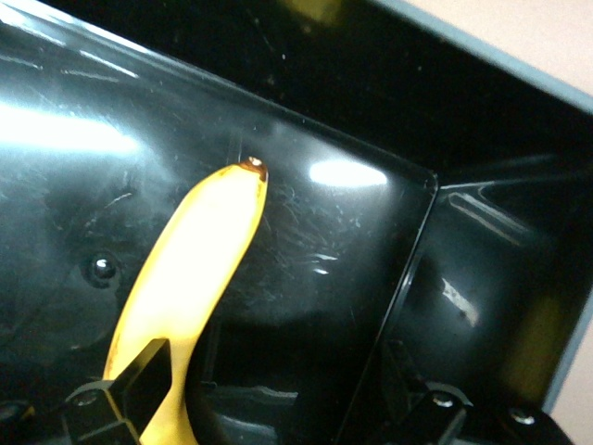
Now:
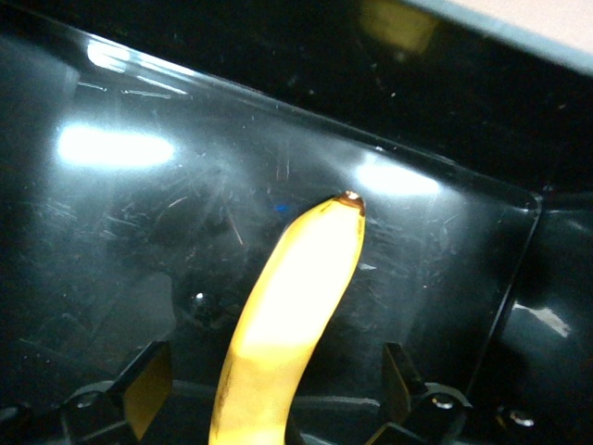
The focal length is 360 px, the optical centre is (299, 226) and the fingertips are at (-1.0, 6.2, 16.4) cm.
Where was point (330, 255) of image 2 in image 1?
[227, 217]
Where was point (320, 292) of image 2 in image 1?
[215, 253]
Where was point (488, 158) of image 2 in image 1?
[390, 135]
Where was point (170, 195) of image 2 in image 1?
[70, 156]
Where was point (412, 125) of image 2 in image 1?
[313, 96]
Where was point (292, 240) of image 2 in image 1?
[191, 202]
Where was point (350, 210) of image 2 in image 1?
[250, 175]
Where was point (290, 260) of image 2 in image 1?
[186, 220]
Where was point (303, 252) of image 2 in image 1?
[200, 213]
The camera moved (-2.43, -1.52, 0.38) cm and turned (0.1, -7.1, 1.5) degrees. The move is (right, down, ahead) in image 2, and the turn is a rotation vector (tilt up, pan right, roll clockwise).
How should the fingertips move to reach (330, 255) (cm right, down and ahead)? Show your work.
Match in image 1: (227, 217)
Lens distortion: small
With the camera's turn undone = (227, 217) rotated by (-0.1, 7.1, -1.5) degrees = (272, 219)
Shift in x = 272 - 330 = -58 px
Pixels from centre = 272 - 299 = -27 px
Depth = (focal length * move right - pixels from centre * move ahead) / shift = (360 * (-2.43) - (-27) * 0.38) / (-58) = (-874.8 - (-10.26)) / (-58) = -864.54 / (-58) = 14.9 cm
Right of the camera = (x - centre x) * depth / focal length = (330 - 299) * 14.9 / 360 = 1.3 cm
Down from the camera = (y - centre y) * depth / focal length = (255 - 226) * 14.9 / 360 = 1.2 cm
From the fingertips = (right, down, depth) - fingertips = (1.3, 1.2, 14.9) - (-1.0, 6.2, 16.4) = (2.3, -5.0, -1.5) cm
Between the fingers? no
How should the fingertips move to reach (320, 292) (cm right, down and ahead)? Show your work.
Match in image 1: (215, 253)
Lens distortion: small
With the camera's turn undone = (215, 253) rotated by (-0.1, 7.1, -1.5) degrees = (262, 255)
Shift in x = 262 - 320 = -58 px
Pixels from centre = 262 - 299 = -37 px
Depth = (focal length * move right - pixels from centre * move ahead) / shift = (360 * (-2.43) - (-37) * 0.38) / (-58) = (-874.8 - (-14.06)) / (-58) = -860.74 / (-58) = 14.8 cm
Right of the camera = (x - centre x) * depth / focal length = (320 - 299) * 14.8 / 360 = 0.9 cm
Down from the camera = (y - centre y) * depth / focal length = (292 - 226) * 14.8 / 360 = 2.7 cm
From the fingertips = (right, down, depth) - fingertips = (0.9, 2.7, 14.8) - (-1.0, 6.2, 16.4) = (1.9, -3.5, -1.6) cm
Between the fingers? no
